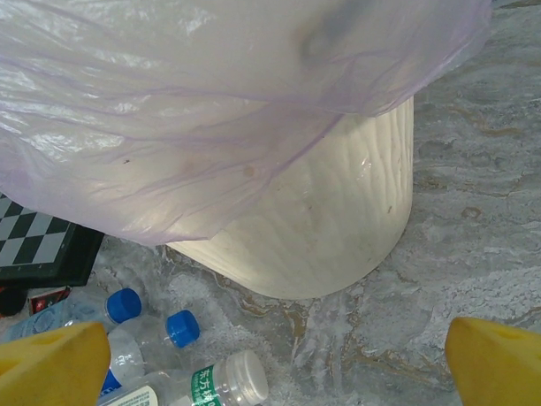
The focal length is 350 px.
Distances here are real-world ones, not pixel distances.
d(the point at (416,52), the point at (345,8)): 1.4 inches
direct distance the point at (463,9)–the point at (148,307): 14.8 inches
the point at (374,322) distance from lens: 11.0 inches
